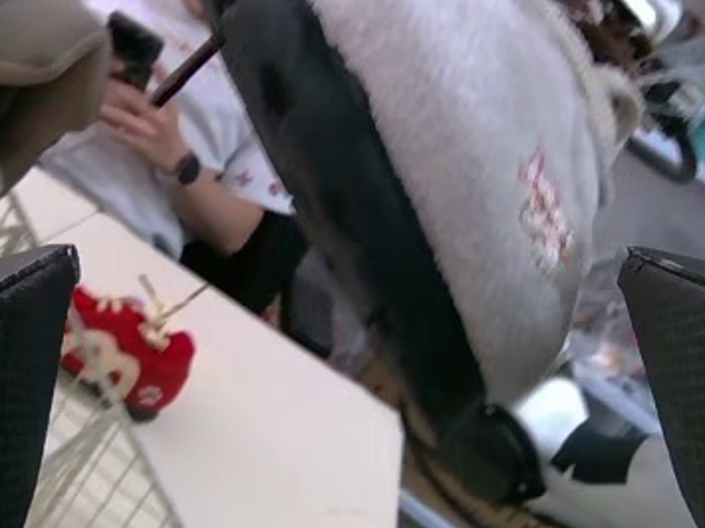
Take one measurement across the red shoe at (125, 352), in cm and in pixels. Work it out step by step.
True span ≈ 8.0 cm
Edges: (84, 326), (179, 388)
Apparent span = √((179 − 84)² + (388 − 326)²) = 113 px
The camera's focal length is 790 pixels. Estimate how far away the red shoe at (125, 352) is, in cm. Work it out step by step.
Depth = focal length × true span ÷ apparent span = 790 × 8.0 ÷ 113 = 55.9 cm
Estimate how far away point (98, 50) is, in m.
0.238
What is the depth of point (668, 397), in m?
0.093
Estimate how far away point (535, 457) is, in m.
0.386
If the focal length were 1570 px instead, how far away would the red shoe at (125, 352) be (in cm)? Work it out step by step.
Depth = focal length × true span ÷ apparent span = 1570 × 8.0 ÷ 113 = 111.2 cm
